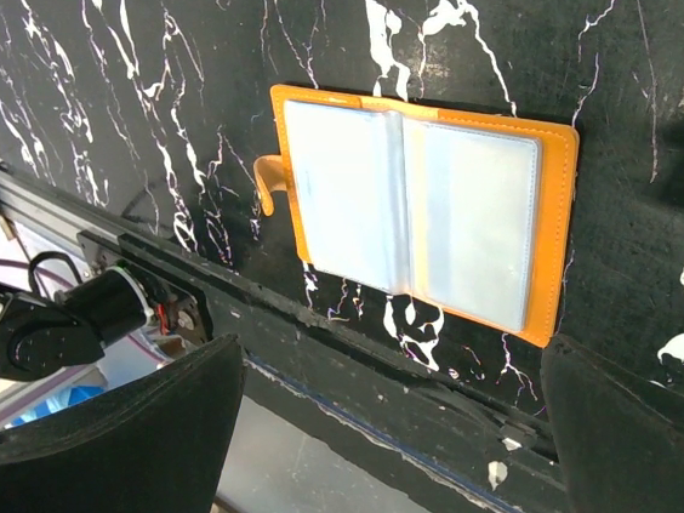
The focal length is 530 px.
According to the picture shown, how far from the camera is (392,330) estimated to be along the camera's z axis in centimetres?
31.2

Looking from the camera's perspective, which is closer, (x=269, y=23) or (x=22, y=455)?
(x=22, y=455)

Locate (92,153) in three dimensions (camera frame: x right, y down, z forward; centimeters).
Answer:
(-20.6, -8.6, 46.4)

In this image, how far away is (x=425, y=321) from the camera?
11.41 inches

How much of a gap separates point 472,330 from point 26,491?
0.229 metres

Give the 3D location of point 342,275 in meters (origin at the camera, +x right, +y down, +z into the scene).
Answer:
(0.001, 0.011, 0.297)

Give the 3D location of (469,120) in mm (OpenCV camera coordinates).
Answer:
(51, -54, 206)

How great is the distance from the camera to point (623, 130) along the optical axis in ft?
0.572

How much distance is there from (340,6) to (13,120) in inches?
17.45

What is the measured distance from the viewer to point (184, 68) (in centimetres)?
32.4

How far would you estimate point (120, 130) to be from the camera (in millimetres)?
414

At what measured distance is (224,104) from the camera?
31.5 centimetres

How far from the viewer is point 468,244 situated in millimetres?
232

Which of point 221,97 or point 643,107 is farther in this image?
point 221,97

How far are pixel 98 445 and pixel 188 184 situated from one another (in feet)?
1.061

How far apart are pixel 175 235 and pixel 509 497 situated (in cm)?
31.8

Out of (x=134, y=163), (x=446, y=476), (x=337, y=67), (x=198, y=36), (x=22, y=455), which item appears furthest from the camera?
(x=134, y=163)

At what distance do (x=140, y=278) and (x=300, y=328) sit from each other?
199mm

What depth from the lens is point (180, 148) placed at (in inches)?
14.58

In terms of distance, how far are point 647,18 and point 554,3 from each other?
30 millimetres

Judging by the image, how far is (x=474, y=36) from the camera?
0.196 metres

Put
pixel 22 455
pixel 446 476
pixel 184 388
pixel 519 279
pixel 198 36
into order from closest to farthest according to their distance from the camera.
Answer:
pixel 22 455
pixel 184 388
pixel 519 279
pixel 198 36
pixel 446 476

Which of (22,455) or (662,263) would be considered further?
(662,263)
